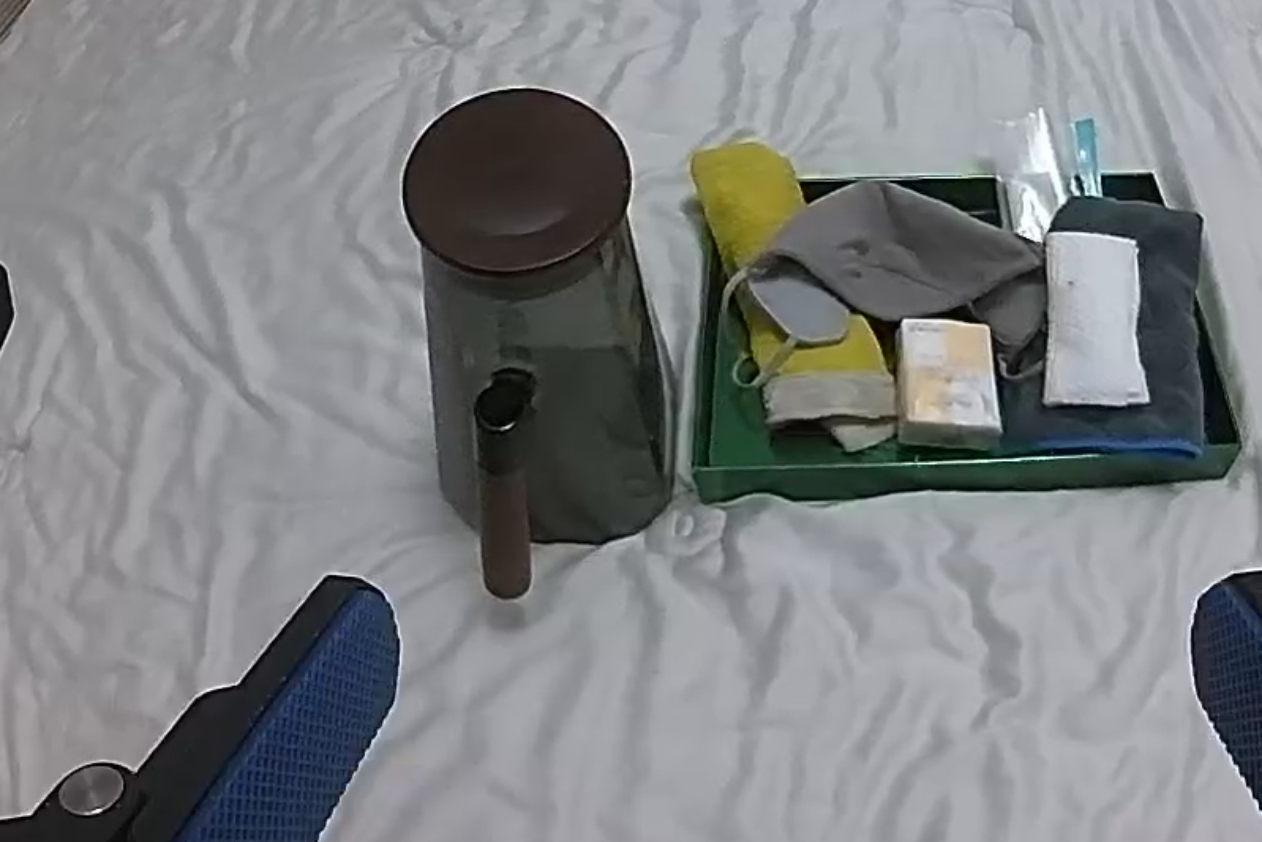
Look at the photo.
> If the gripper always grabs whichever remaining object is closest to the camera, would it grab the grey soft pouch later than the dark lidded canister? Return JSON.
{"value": "yes"}
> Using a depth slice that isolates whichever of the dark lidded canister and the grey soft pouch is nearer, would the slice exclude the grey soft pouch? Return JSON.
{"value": "yes"}
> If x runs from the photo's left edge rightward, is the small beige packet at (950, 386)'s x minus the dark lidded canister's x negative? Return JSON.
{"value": "no"}
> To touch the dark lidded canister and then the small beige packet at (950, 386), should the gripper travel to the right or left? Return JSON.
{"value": "right"}
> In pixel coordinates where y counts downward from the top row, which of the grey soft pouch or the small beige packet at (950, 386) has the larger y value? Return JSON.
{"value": "the small beige packet"}
